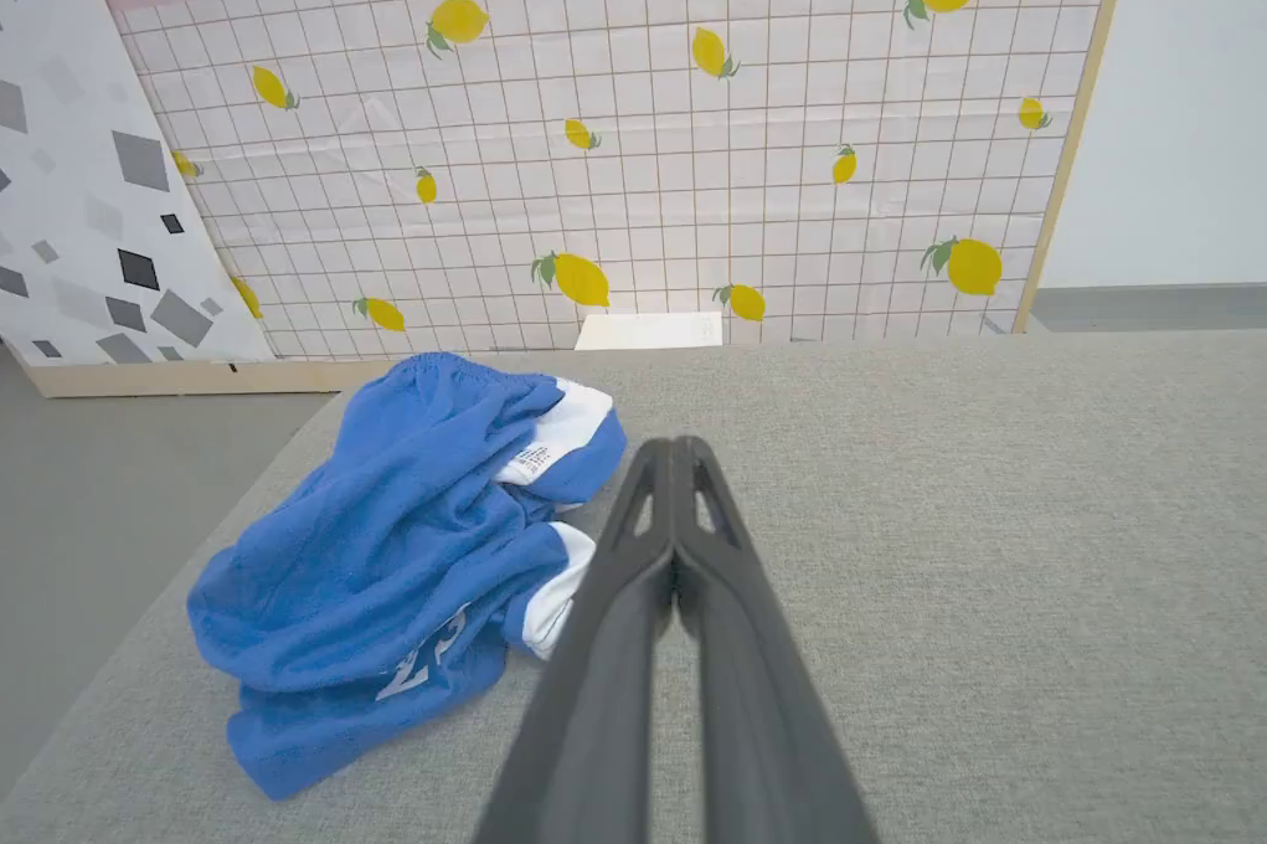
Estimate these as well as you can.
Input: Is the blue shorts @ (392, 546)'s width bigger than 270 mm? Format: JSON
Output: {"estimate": false}
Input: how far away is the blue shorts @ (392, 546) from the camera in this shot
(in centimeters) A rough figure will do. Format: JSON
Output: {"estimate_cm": 24}
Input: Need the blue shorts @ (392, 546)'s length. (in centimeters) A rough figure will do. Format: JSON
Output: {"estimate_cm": 19}
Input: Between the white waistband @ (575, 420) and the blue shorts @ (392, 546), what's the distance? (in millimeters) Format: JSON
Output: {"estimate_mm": 106}
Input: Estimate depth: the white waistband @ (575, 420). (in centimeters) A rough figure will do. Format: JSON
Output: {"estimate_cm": 31}
